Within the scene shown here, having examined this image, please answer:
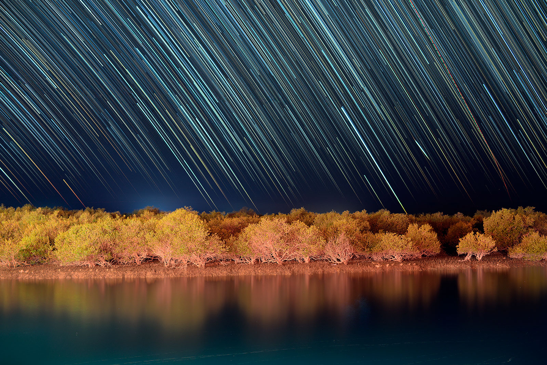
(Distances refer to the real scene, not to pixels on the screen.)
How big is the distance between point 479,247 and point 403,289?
16954mm

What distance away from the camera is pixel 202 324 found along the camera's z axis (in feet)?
54.5

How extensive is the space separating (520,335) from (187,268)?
22762 millimetres

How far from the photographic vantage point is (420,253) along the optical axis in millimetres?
36875

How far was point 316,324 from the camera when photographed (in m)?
16.6

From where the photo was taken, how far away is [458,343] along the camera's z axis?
1420 cm

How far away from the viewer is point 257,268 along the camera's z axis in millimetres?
31109

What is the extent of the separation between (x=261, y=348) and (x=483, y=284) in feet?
63.8

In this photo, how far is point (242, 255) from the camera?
33156 mm

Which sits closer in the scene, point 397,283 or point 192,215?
point 397,283

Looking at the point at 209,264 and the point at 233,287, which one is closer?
the point at 233,287

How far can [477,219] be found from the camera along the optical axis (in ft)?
196

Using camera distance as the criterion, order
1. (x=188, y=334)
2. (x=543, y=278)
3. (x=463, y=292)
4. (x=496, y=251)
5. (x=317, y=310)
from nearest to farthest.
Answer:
1. (x=188, y=334)
2. (x=317, y=310)
3. (x=463, y=292)
4. (x=543, y=278)
5. (x=496, y=251)

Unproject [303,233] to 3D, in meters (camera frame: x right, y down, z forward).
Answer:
(2.58, 4.42, 32.53)

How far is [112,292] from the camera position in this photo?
22719mm

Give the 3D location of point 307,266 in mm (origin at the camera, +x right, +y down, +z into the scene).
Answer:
(2873, 7161, 32125)

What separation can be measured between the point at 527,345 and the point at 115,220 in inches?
1279

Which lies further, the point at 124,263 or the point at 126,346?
the point at 124,263

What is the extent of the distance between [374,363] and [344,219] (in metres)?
25.6

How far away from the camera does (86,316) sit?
1766cm

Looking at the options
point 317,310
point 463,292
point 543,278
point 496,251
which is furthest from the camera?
point 496,251

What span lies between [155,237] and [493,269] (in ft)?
96.1

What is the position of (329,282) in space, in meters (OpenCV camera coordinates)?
(3.87, 6.95, 26.09)
